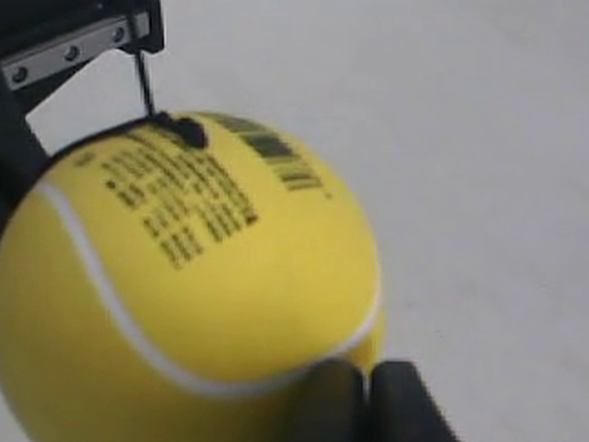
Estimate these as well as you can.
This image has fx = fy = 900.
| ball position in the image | (181,304) |
